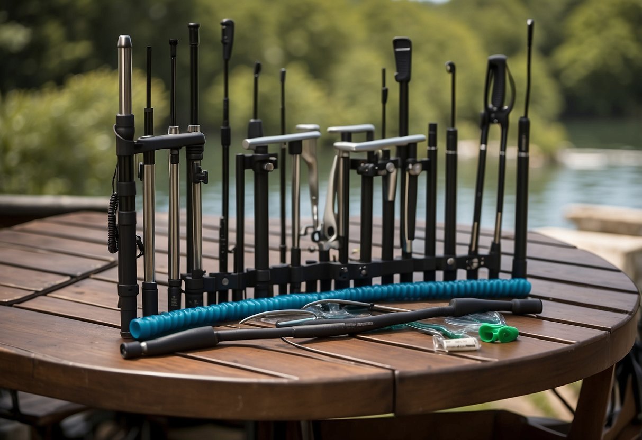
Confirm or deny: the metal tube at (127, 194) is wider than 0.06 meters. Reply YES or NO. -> NO.
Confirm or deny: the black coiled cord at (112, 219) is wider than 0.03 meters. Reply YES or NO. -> NO.
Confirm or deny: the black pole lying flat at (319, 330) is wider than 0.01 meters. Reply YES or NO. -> YES.
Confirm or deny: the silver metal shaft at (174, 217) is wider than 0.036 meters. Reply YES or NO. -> NO.
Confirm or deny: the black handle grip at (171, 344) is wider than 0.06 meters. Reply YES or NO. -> NO.
